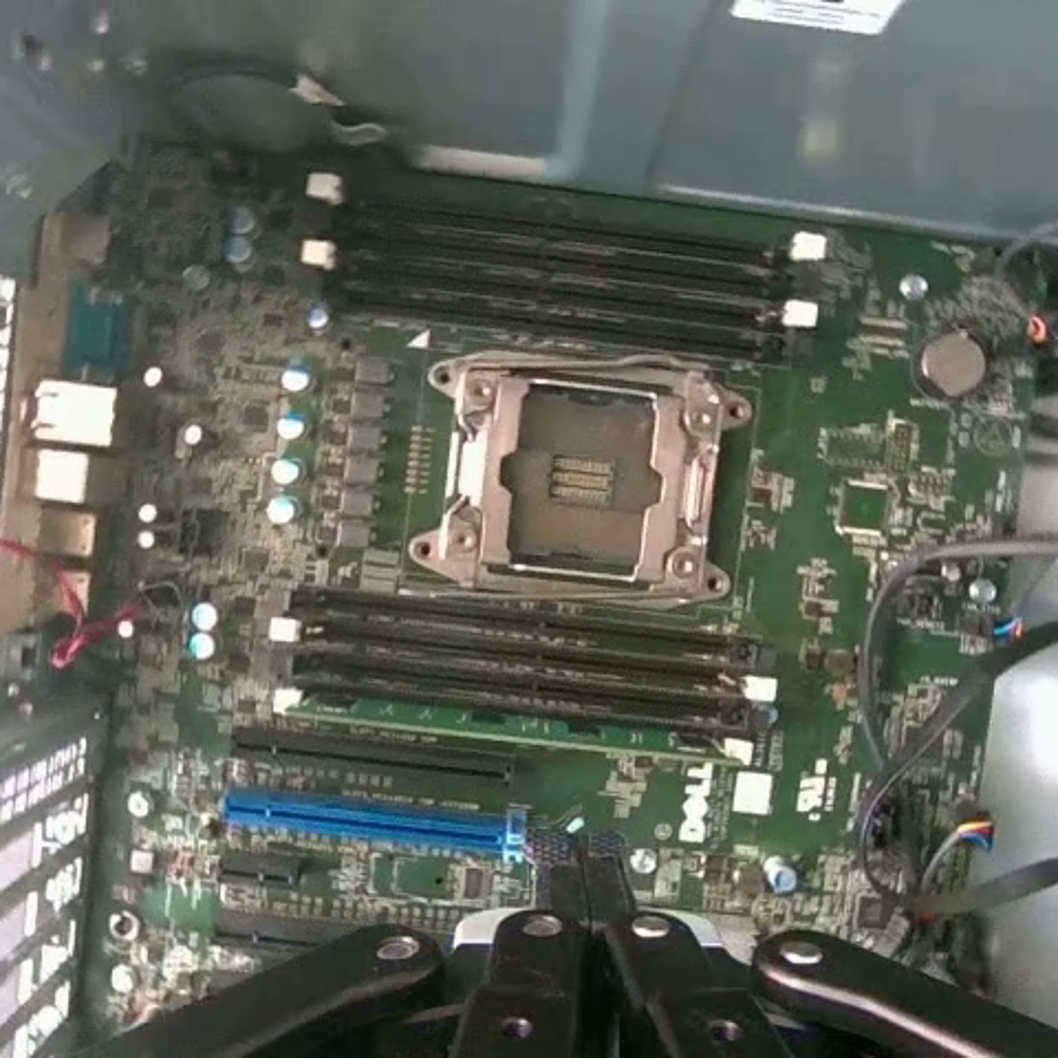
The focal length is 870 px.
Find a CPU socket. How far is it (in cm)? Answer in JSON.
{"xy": [583, 472], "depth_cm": 28.1}
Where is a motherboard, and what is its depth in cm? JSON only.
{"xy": [527, 486], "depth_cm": 28.0}
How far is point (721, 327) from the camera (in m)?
0.280
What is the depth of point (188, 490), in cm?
28.2
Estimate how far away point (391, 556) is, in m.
0.284
